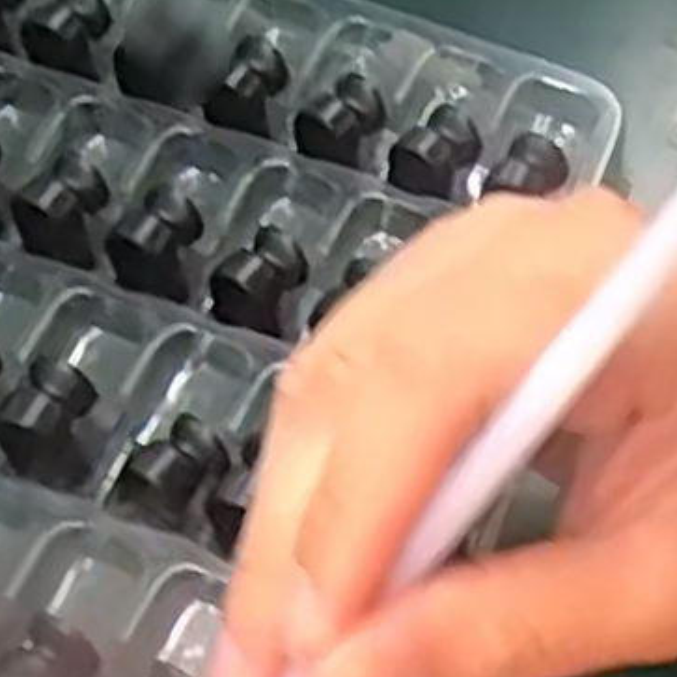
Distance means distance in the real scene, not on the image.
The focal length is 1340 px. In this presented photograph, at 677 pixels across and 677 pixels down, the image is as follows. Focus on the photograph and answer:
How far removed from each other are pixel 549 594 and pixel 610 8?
0.457m

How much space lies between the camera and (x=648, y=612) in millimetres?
203

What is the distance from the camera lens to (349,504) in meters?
0.181

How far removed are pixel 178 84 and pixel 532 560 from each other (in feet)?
0.612

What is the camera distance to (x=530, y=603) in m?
0.193

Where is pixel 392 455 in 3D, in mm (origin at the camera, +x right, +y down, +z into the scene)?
(7, 16, 179)

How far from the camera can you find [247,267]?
0.992ft

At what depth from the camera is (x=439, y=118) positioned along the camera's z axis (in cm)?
32.3

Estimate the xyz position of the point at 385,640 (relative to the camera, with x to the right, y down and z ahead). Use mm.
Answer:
(7, 41, 185)

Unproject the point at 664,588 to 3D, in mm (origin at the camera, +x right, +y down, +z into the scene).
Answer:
(50, 39, 204)

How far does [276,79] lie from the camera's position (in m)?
0.331

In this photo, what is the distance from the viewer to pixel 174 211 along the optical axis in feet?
1.014

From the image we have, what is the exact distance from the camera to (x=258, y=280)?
30.0 centimetres

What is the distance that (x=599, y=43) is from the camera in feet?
2.055

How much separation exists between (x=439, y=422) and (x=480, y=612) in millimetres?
31
